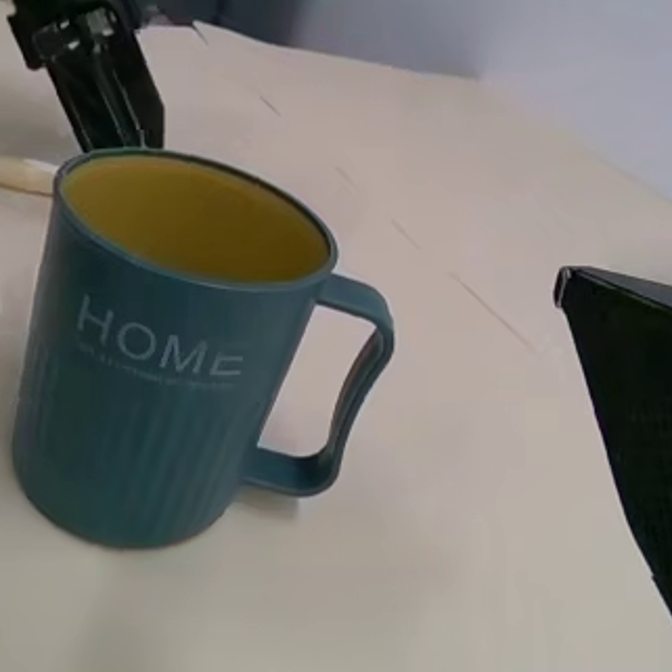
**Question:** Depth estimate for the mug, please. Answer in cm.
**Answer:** It's roughly 20.1 cm from the lens.

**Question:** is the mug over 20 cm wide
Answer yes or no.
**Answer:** no

